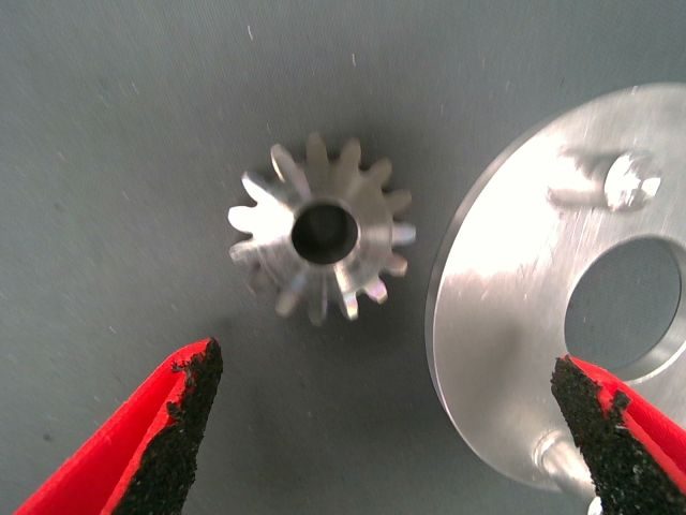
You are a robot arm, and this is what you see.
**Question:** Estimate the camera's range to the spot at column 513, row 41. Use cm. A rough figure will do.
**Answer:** Roughly 11 cm

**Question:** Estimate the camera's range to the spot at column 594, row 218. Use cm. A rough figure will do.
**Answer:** Roughly 12 cm

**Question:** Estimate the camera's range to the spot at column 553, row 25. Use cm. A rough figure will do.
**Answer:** Roughly 12 cm

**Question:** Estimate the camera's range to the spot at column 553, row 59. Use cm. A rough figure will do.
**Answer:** Roughly 12 cm

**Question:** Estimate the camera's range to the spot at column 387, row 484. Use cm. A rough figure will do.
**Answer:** Roughly 14 cm

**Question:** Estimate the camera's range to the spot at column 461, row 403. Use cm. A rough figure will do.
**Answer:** Roughly 13 cm

